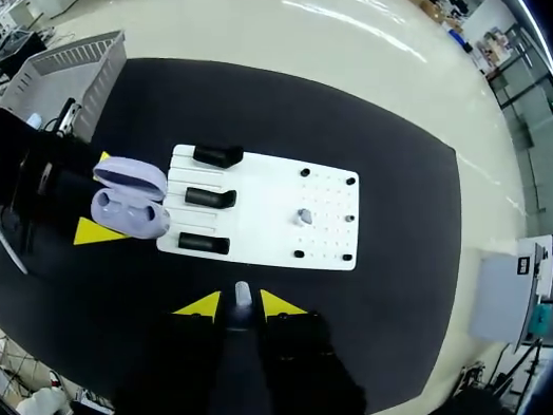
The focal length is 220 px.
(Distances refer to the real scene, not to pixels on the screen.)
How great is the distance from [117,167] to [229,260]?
0.714ft

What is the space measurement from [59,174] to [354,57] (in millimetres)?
570

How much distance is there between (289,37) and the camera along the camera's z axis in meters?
0.311

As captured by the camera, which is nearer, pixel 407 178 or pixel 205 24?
pixel 205 24

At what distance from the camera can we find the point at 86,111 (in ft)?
0.752

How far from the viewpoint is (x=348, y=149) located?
1.211ft

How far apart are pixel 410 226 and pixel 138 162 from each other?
43.4 centimetres

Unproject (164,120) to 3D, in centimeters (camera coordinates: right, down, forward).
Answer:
(-17.5, -14.1, 30.5)

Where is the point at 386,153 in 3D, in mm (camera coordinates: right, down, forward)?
(217, -104, 390)

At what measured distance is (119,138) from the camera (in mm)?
282

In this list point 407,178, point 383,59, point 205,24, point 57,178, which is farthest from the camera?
point 407,178

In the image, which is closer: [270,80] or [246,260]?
[246,260]

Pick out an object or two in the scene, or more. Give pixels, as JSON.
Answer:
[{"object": "small white earbud", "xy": [242, 294]}]

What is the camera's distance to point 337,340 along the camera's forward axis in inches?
12.12

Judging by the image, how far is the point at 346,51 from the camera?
12.63 inches

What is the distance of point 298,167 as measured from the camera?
0.336 metres

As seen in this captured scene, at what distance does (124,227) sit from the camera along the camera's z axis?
0.104 meters

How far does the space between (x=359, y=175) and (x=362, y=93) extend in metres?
0.200
